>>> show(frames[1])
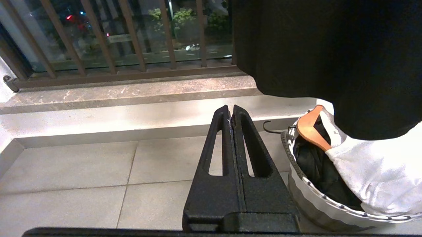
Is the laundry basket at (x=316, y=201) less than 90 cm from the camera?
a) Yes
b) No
a) Yes
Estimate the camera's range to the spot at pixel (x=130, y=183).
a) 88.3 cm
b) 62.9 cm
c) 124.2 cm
a) 88.3 cm
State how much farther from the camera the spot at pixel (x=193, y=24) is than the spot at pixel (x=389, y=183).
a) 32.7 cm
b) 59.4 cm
a) 32.7 cm
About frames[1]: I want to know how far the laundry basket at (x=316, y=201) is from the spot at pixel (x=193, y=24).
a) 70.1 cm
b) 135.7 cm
a) 70.1 cm
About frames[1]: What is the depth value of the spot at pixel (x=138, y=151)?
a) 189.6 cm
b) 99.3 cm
b) 99.3 cm
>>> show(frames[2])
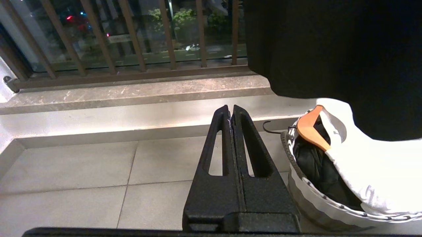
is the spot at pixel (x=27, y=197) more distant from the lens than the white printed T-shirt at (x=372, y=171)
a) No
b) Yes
b) Yes
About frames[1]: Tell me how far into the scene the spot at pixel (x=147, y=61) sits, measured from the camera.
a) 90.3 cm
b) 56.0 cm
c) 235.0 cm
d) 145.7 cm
a) 90.3 cm
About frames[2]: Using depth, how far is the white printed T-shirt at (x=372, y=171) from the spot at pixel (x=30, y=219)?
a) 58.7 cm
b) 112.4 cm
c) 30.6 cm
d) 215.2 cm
b) 112.4 cm
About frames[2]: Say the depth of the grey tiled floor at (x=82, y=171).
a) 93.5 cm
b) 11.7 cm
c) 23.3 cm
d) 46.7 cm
a) 93.5 cm
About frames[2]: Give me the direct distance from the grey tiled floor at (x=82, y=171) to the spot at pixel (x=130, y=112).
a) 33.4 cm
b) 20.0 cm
a) 33.4 cm
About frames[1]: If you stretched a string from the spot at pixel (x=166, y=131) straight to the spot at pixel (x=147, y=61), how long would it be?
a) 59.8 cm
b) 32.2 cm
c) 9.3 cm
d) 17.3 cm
b) 32.2 cm
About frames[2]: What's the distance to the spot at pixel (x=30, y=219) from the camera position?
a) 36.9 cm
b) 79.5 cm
b) 79.5 cm
